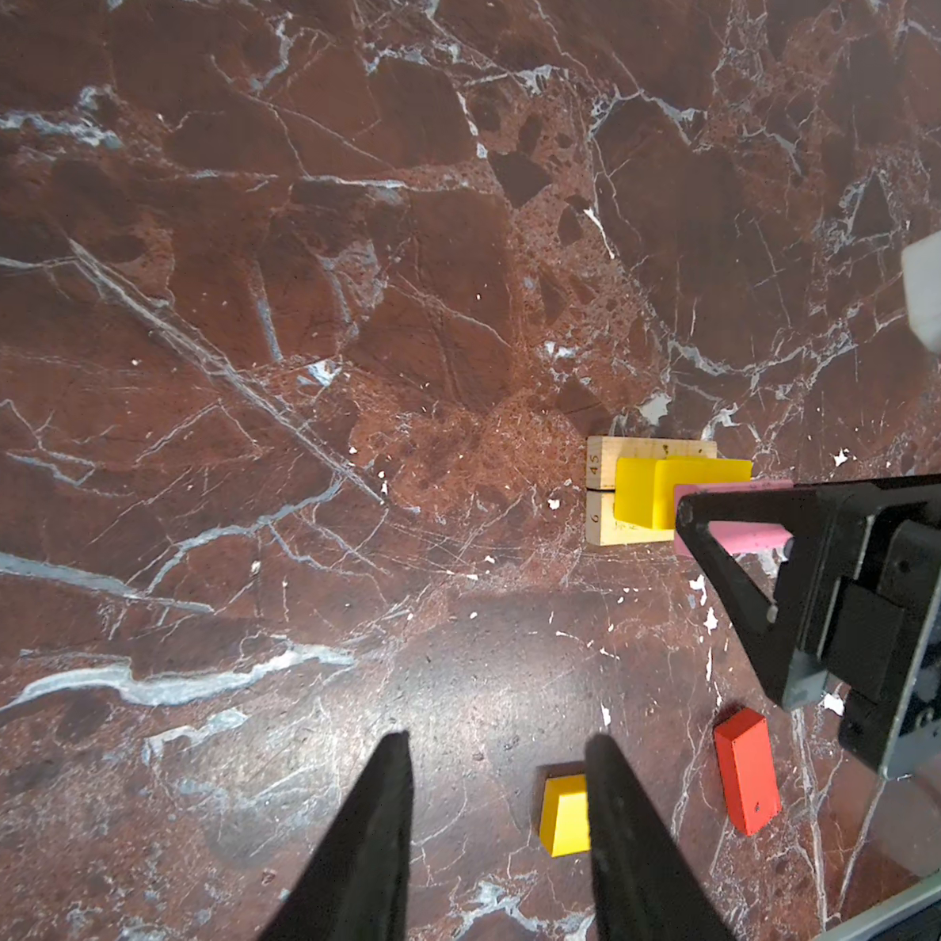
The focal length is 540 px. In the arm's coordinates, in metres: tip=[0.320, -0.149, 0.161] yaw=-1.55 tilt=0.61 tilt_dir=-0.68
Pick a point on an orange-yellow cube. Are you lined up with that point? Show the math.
Orange-yellow cube: pixel (565, 807)
Spot straight below the gripper: (356, 586)
Gap right in the image ≈ 0.099 m
Gap up in the image ≈ -0.109 m
Image right, in the arm's axes = (cos(yaw), sin(yaw)) = (cos(-1.55), sin(-1.55)) = (0.021, -1.000)
Image up, in the arm's axes = (-sin(yaw), cos(yaw)) = (1.000, 0.021)
Move = gap right × image right + gap up × image up = 0.099 × (0.021, -1.000) + (-0.109) × (1.000, 0.021) = (-0.107, -0.101) m
New position = tip + move = (0.320, -0.149) + (-0.107, -0.101) = (0.213, -0.250) m
Distance to move = √((-0.107)² + (-0.101)²) = 0.147 m
Lined up (within 0.02 m)? 0.147 ≥ 0.02, so no
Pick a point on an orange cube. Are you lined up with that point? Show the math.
Orange cube: pixel (744, 748)
Spot straight below the gripper: (356, 586)
Gap right in the image ≈ 0.219 m
Gap up in the image ≈ -0.107 m
Image right, in the arm's axes = (cos(yaw), sin(yaw)) = (cos(-1.55), sin(-1.55)) = (0.021, -1.000)
Image up, in the arm's axes = (-sin(yaw), cos(yaw)) = (1.000, 0.021)
Move = gap right × image right + gap up × image up = 0.219 × (0.021, -1.000) + (-0.107) × (1.000, 0.021) = (-0.102, -0.221) m
New position = tip + move = (0.320, -0.149) + (-0.102, -0.221) = (0.218, -0.370) m
Distance to move = √((-0.102)² + (-0.221)²) = 0.243 m
Lined up (within 0.02 m)? 0.243 ≥ 0.02, so no
